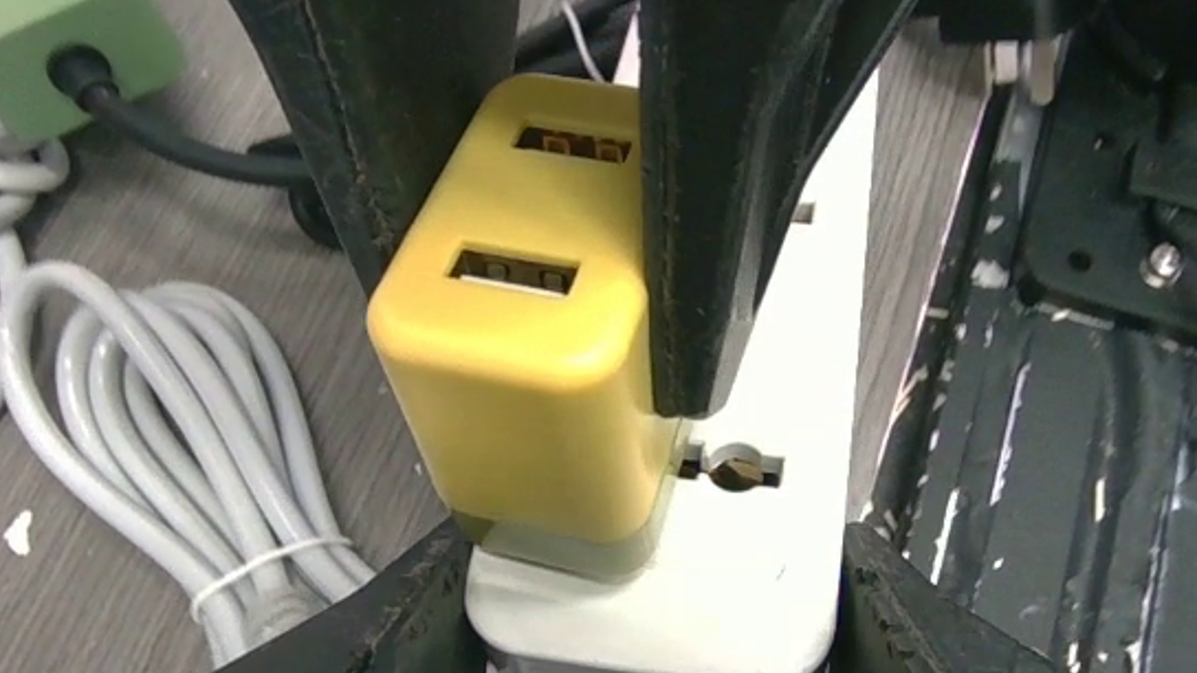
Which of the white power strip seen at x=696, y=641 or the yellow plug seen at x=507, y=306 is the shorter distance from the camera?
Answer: The yellow plug
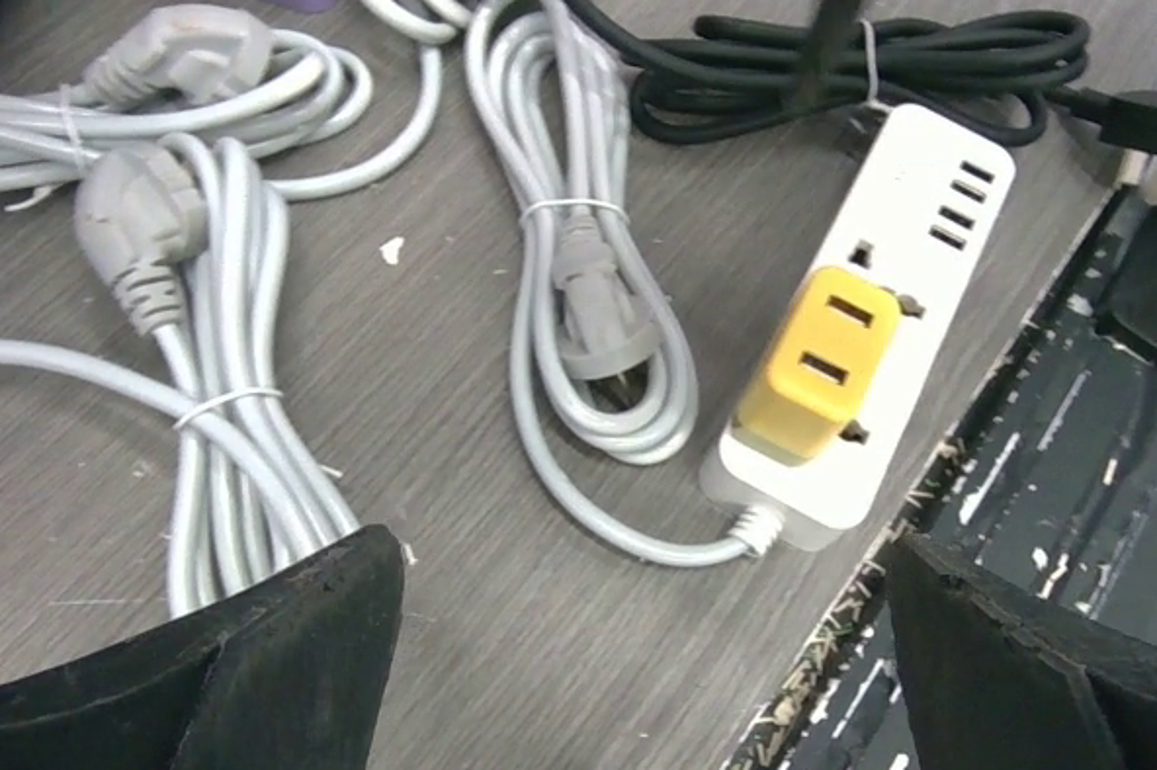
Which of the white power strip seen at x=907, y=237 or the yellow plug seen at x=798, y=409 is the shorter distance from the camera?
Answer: The yellow plug
